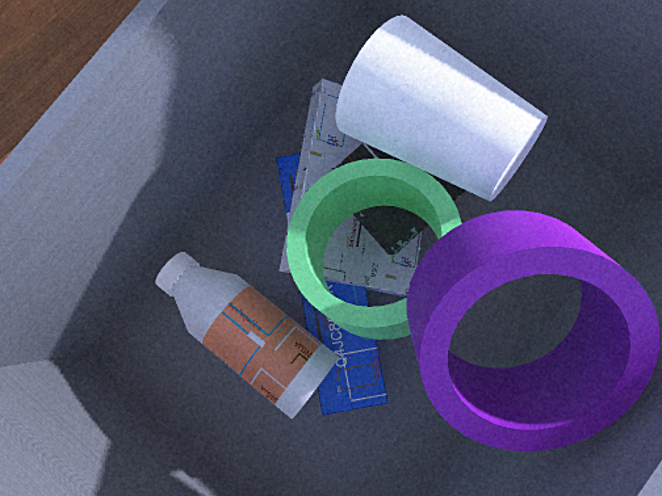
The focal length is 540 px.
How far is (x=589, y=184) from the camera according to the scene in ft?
1.443

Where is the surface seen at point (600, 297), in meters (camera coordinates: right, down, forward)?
(0.122, 0.022, 0.248)

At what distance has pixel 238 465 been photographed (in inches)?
16.89

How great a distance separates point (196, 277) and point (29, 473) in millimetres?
144

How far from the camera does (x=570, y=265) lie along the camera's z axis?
0.217m

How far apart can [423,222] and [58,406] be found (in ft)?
0.870

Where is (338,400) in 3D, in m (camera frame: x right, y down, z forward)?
(0.005, 0.109, 0.391)

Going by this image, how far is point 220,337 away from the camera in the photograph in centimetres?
35.2

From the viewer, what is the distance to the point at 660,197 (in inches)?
15.72

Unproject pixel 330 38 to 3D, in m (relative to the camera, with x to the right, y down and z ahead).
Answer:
(-0.001, -0.175, 0.444)

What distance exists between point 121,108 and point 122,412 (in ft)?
0.783

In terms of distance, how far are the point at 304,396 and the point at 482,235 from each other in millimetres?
166

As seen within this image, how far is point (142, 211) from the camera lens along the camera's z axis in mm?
362

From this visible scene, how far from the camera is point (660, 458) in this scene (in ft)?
0.696

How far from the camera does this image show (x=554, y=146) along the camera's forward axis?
1.458ft

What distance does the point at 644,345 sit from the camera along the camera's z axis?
0.230 metres
